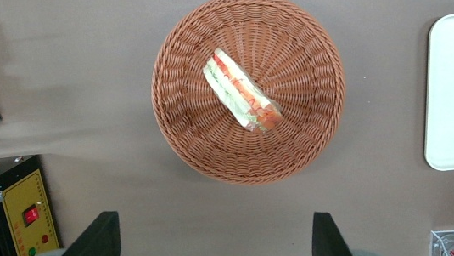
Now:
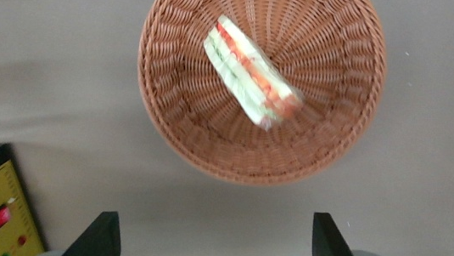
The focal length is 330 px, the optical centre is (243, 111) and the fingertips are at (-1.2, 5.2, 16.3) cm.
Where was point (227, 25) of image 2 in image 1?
[222, 55]
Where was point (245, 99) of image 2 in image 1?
[235, 109]
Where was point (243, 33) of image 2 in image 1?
[233, 61]
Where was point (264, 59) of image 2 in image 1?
[250, 80]
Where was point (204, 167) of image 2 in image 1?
[203, 169]
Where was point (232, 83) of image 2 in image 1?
[225, 98]
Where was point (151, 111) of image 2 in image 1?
[161, 123]
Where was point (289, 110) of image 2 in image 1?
[269, 119]
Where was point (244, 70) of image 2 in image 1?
[234, 88]
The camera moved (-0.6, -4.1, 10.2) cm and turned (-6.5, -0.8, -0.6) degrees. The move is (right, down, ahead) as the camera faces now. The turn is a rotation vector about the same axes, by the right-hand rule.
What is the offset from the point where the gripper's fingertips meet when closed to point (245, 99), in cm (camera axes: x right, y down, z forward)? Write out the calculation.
Match in image 1: (235, 109)
Lens distortion: small
Without the rotation = (235, 109) rotated by (6.5, 0.8, 0.6) degrees = (240, 71)
Shift in y = 71 - 99 = -28 px
Pixels from centre = 71 - 111 = -40 px
Depth = (focal length × move down - pixels from centre × move ahead) / shift = (330 × (-4.1) - (-40) × 10.2) / (-28) = (-1353 - (-408)) / (-28) = -945 / (-28) = 33.8 cm
Right of the camera = (x - centre x) × depth / focal length = (245 - 243) × 33.8 / 330 = 0.2 cm
Down from the camera = (y - centre y) × depth / focal length = (99 - 111) × 33.8 / 330 = -1.2 cm
From the fingertips = (right, down, depth) - fingertips = (0.2, -1.2, 33.8) - (-1.2, 5.2, 16.3) = (1.4, -6.4, 17.5) cm
Is that point where the fingertips would close? no
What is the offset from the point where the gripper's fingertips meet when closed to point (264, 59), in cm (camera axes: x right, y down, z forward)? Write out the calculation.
Match in image 1: (250, 80)
Lens distortion: small, but the parallax is too slight for a reliable depth
Depth by eye ≈ 35.1 cm
Right of the camera = (x - centre x) × depth / focal length = (264 - 243) × 35.1 / 330 = 2.2 cm
Down from the camera = (y - centre y) × depth / focal length = (59 - 111) × 35.1 / 330 = -5.5 cm
From the fingertips = (right, down, depth) - fingertips = (2.2, -5.5, 35.1) - (-1.2, 5.2, 16.3) = (3.4, -10.7, 18.8) cm
Is that point where the fingertips would close? no
